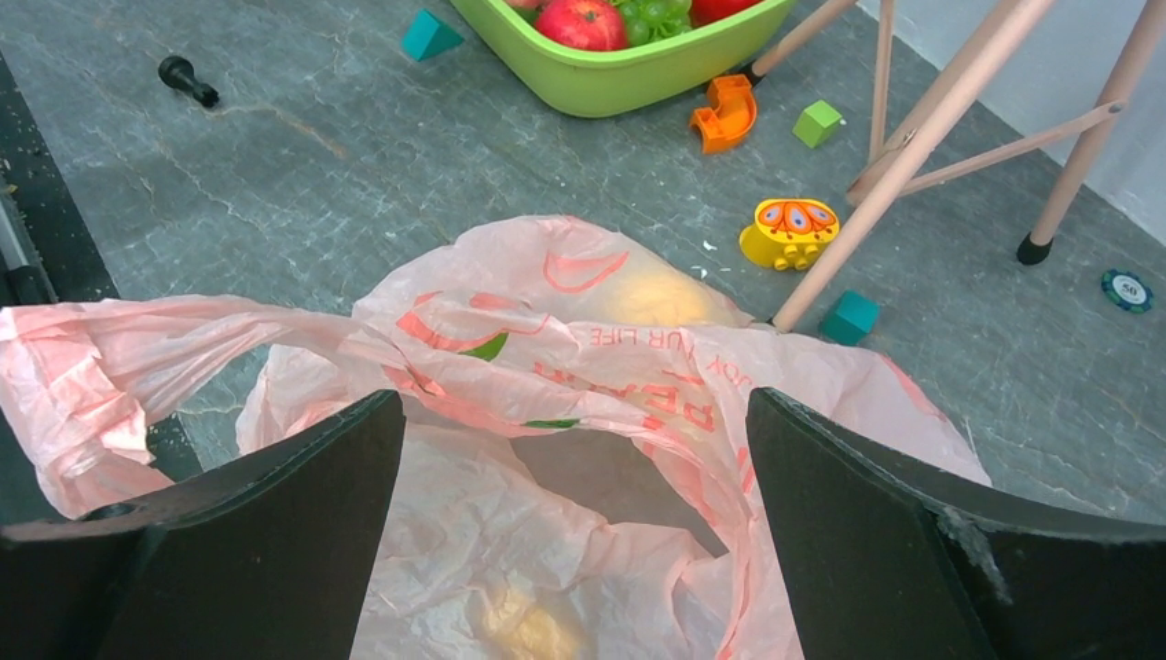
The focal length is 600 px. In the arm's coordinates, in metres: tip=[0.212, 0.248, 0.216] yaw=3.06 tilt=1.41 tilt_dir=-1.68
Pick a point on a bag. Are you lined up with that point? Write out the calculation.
Bag: at (541, 333)
Where the gripper would land if lowered straight down: (534, 529)
Offset right in the picture ≈ -0.005 m
Offset up in the picture ≈ 0.070 m
Picture right, in the arm's axes = (cos(yaw), sin(yaw)) = (cos(3.06), sin(3.06)) = (-0.997, 0.082)
Picture up, in the arm's axes = (-sin(yaw), cos(yaw)) = (-0.082, -0.997)
Move = offset right × picture right + offset up × picture up = -0.005 × (-0.997, 0.082) + 0.070 × (-0.082, -0.997) = (-0.001, -0.070) m
Target = tip + move = (0.212, 0.248) + (-0.001, -0.070) = (0.211, 0.178) m
Distance to move = √((-0.001)² + (-0.070)²) = 0.070 m
Lined up (within 0.02 m)? 0.070 ≥ 0.02, so no
